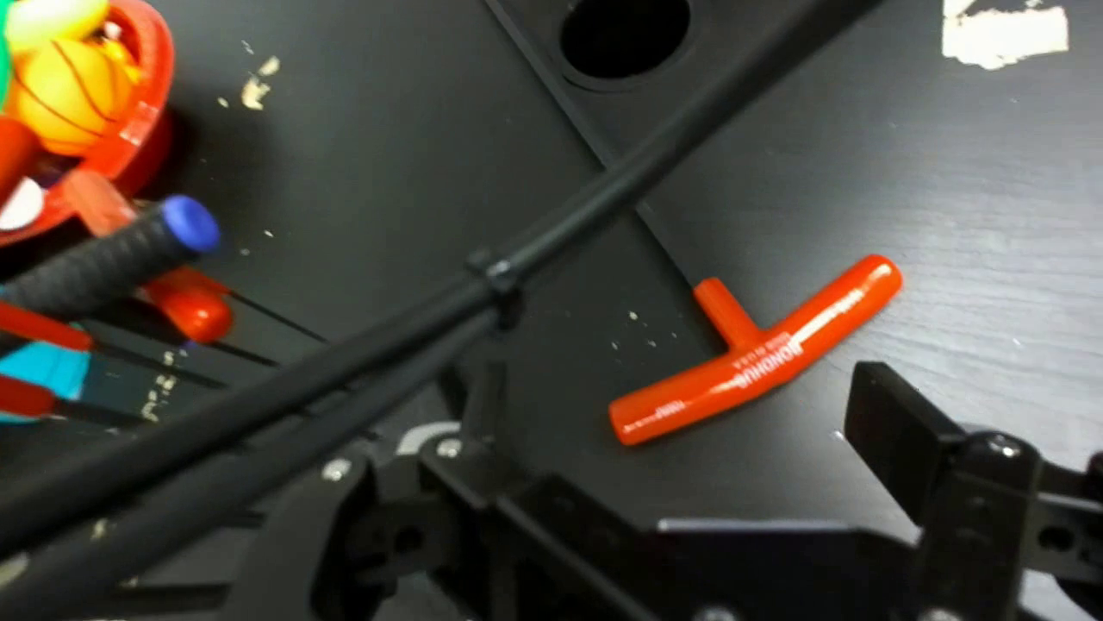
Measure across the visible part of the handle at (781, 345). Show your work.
True span ~ 13.1 cm
Edges: (618, 438), (901, 277)
Apparent span = sqrt((901 - 618)**2 + (438 - 277)**2) = 326 px
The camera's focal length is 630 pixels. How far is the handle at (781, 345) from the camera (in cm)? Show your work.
Depth = focal length * true span / apparent span = 630 * 13.1 / 326 = 25.3 cm
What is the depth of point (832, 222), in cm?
27.9
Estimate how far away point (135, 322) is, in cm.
16.1
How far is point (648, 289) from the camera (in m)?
0.290
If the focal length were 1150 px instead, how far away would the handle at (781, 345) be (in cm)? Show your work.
Depth = focal length * true span / apparent span = 1150 * 13.1 / 326 = 46.2 cm
